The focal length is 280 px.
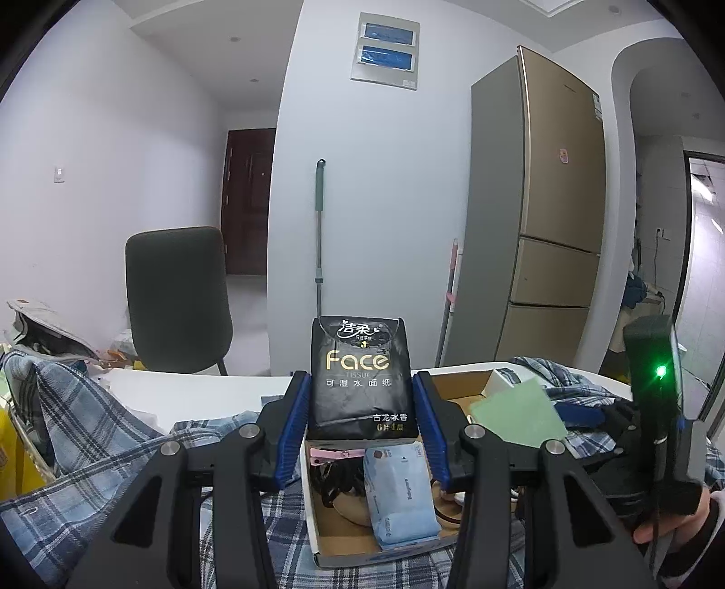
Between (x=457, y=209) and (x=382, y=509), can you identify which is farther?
(x=457, y=209)

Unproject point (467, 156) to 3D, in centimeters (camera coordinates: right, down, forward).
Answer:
(53.6, -76.0, 119.4)

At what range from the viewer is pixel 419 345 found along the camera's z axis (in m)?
1.49

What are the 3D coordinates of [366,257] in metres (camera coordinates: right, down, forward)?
(0.020, -0.228, 1.301)

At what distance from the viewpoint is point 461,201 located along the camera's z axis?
126.9 centimetres

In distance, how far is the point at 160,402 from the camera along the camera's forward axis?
261 mm

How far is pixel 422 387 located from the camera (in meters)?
0.10

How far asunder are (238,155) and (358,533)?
4.23 meters

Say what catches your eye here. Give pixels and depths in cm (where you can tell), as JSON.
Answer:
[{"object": "white table", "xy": [200, 394], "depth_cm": 29.4}, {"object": "small switch plate", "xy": [59, 175]}, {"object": "grey panel box", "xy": [388, 52]}]

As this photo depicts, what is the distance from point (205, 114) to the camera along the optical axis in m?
2.29

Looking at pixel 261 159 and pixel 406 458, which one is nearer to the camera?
pixel 406 458

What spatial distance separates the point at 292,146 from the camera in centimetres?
109.4

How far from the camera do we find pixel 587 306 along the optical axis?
98.7 centimetres

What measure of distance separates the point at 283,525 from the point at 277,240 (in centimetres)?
120.9

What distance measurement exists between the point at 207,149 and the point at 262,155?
2.703ft

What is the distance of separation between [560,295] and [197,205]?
11.473ft

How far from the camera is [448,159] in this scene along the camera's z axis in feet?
3.91

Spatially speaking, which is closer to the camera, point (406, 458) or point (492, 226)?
point (406, 458)
